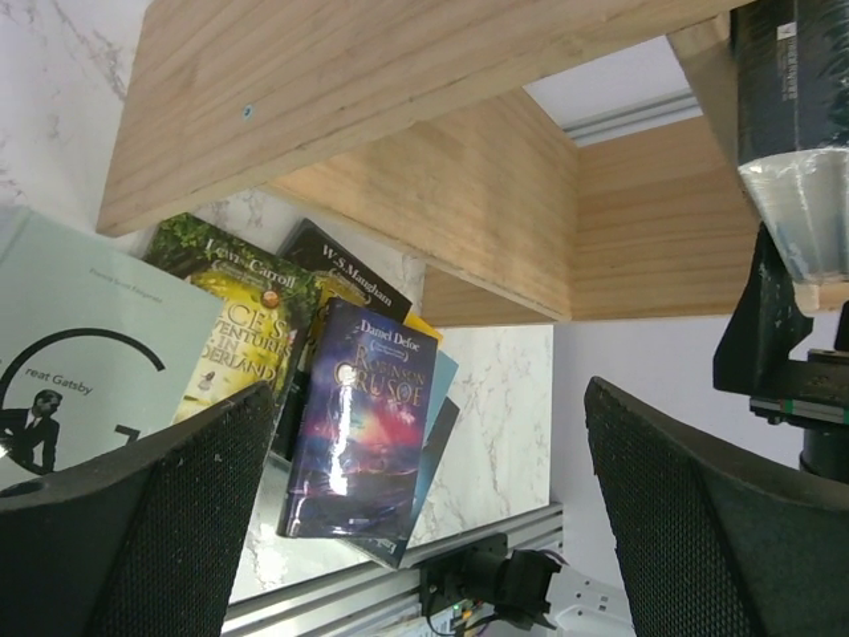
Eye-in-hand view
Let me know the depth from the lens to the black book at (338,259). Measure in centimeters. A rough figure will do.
approx. 55 cm
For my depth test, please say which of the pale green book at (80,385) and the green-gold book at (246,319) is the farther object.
the green-gold book
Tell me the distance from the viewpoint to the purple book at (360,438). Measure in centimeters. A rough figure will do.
approx. 50 cm
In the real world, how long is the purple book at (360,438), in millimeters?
approx. 214 mm
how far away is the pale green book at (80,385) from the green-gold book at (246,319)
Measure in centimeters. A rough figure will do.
approx. 14 cm
